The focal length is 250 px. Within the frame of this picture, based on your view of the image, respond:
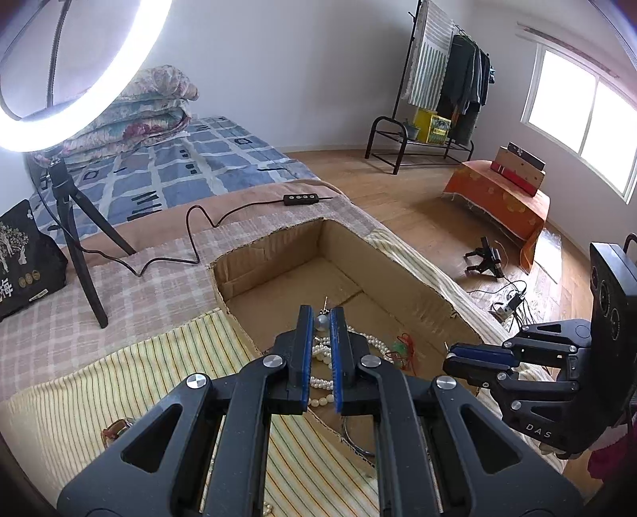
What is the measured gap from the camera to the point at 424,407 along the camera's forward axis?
60 millimetres

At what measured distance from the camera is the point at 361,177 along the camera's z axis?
58.71 inches

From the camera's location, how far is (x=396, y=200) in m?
1.309

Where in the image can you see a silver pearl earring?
(322, 323)

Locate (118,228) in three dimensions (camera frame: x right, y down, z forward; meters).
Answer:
(-0.352, -0.041, 0.323)

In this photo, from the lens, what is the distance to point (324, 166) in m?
1.533

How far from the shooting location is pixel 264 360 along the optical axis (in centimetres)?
7.7

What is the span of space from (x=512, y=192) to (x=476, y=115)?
1.087m

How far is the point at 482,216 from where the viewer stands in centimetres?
131.7

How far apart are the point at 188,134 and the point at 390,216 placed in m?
1.003

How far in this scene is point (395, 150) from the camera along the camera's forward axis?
2.072 m

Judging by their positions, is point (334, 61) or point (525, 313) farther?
point (334, 61)

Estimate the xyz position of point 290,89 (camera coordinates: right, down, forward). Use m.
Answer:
(-0.194, -1.064, 1.353)

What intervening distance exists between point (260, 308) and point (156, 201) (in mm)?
368

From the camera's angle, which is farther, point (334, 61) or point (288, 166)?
point (334, 61)

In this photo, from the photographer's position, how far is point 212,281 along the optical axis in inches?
8.04

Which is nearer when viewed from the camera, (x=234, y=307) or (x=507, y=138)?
(x=234, y=307)

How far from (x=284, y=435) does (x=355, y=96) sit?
6.673ft
